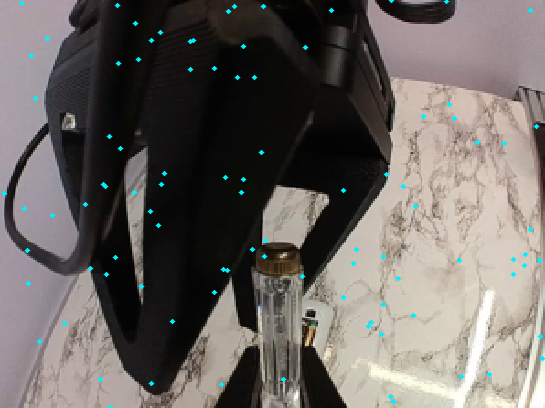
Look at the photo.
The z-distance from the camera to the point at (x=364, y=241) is 35.0 centimeters.
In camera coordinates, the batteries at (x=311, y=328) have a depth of 29.3 centimeters.
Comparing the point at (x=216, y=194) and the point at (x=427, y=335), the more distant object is the point at (x=427, y=335).
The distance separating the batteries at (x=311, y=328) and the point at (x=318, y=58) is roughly 29.2 centimeters.
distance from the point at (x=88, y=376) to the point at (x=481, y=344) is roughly 55.7 centimeters
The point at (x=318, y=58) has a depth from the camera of 5.0 centimeters.
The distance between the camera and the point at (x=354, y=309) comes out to 30.8 centimeters.
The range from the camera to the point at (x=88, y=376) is 34.2 centimeters.
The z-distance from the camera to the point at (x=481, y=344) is 23.9 centimeters.
